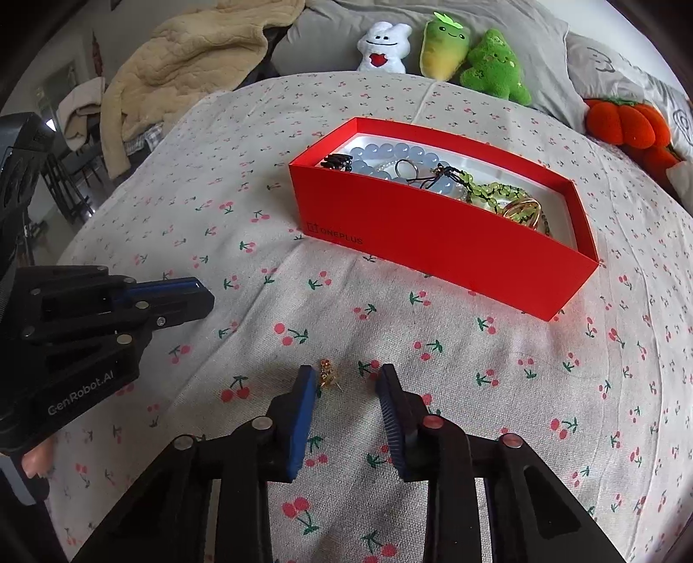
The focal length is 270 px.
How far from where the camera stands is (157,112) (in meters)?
0.52

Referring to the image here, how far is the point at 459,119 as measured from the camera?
26.7 centimetres

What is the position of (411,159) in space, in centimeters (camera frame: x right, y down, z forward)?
(4.4, -10.0, 16.2)

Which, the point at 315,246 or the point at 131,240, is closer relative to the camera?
the point at 315,246

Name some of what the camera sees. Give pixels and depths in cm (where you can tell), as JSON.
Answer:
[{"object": "pale blue bead bracelet", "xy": [390, 153]}, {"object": "green bead strand", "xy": [493, 190]}, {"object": "red box", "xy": [433, 236], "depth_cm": 13.0}]

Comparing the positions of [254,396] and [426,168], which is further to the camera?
[426,168]

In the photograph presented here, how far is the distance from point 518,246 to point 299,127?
0.29 m

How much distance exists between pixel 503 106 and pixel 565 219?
28.7 cm

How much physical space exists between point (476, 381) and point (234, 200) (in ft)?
0.71

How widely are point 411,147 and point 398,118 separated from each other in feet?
0.61

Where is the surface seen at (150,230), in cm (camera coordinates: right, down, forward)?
(-18.7, -7.0, 19.5)

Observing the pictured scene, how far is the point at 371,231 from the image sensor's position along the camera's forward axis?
0.485 ft

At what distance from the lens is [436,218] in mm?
120

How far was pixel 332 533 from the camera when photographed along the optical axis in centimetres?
7.7

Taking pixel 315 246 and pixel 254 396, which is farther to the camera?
pixel 315 246

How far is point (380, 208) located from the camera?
132 mm

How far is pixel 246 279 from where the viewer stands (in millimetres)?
153

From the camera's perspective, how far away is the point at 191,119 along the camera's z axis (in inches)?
17.33
